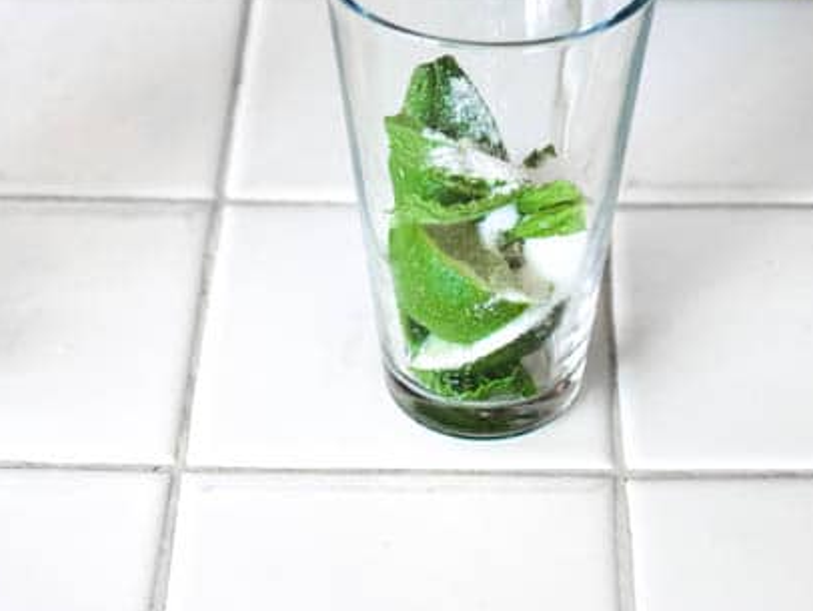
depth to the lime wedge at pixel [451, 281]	0.704 m
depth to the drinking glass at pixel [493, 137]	0.706 m
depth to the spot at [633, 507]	0.725 m
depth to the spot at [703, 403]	0.751 m
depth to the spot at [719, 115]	0.841 m
